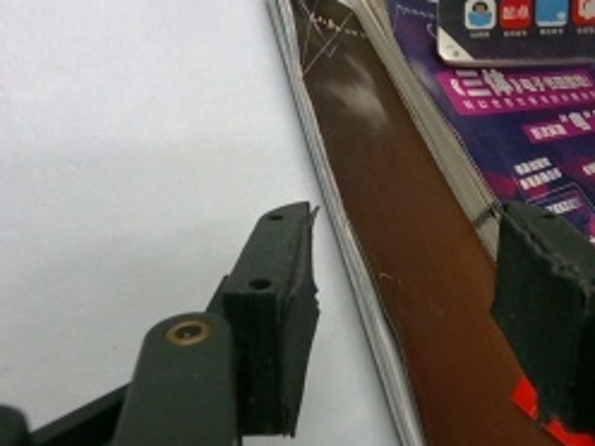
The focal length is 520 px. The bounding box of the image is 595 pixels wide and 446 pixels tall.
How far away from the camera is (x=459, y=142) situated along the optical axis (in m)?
0.20

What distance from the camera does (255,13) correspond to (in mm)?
221

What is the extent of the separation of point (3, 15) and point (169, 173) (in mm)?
74

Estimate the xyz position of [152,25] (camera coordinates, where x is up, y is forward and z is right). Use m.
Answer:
(0.072, 0.193, -0.051)

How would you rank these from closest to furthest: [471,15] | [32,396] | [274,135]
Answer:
[32,396] → [274,135] → [471,15]

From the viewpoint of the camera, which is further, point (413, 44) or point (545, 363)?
point (413, 44)

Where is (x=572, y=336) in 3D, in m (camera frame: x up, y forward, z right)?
(-0.016, 0.070, 0.039)

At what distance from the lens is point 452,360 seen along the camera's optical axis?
5.81 inches

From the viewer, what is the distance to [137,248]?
0.465 ft

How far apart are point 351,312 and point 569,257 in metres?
0.08

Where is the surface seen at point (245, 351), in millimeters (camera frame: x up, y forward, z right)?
(-18, 75, -7)

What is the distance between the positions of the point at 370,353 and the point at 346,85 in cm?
10.8

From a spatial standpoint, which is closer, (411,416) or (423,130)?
(411,416)

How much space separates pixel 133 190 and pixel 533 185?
0.488 feet

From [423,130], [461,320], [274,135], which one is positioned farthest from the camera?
[423,130]

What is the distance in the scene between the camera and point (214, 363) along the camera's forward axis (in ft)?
0.21

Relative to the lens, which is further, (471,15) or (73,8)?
(471,15)

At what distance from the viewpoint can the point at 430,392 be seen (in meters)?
0.14

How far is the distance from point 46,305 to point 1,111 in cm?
6.0

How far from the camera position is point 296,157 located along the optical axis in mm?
181

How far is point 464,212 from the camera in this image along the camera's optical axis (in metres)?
0.19

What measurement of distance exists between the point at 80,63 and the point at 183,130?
0.04 metres

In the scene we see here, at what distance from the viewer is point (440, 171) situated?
0.20 meters
